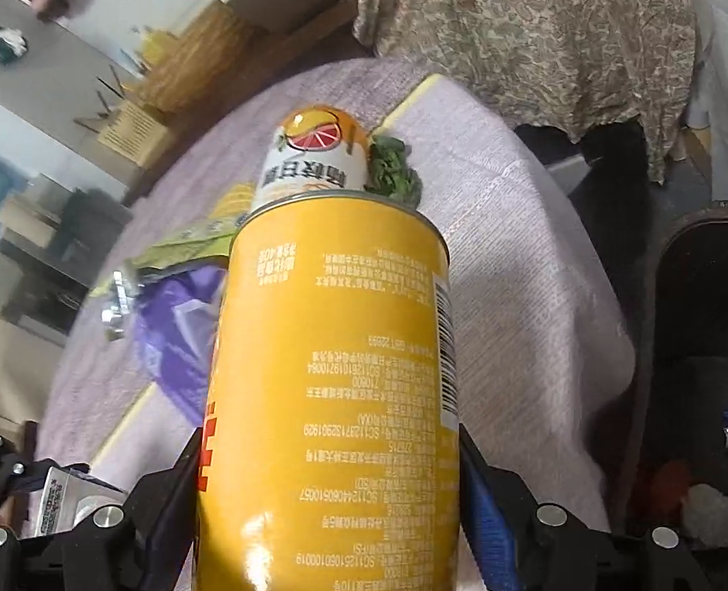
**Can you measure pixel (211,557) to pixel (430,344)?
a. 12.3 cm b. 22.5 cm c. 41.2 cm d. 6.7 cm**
d

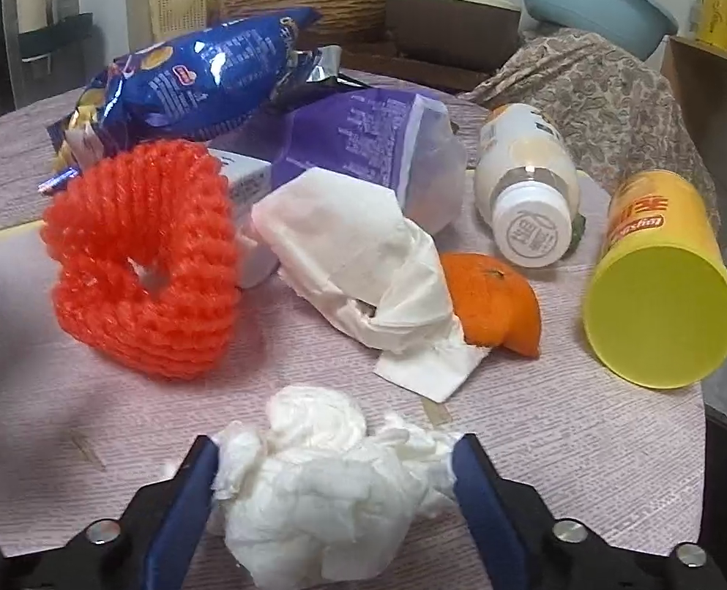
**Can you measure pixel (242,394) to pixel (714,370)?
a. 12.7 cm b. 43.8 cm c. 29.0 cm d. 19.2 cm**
d

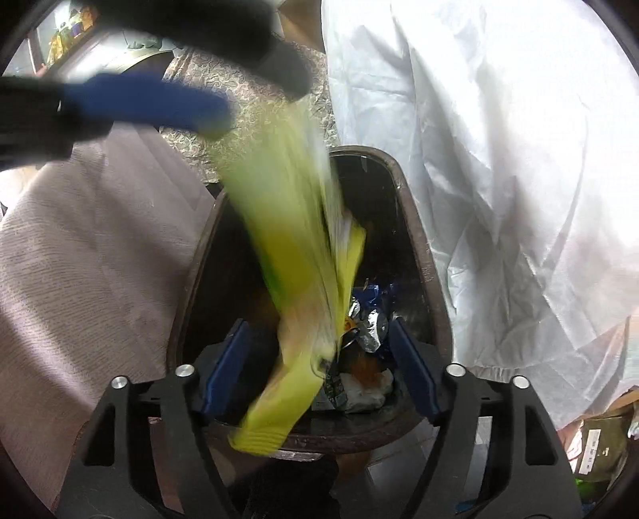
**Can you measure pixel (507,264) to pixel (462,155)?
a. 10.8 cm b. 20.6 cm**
a

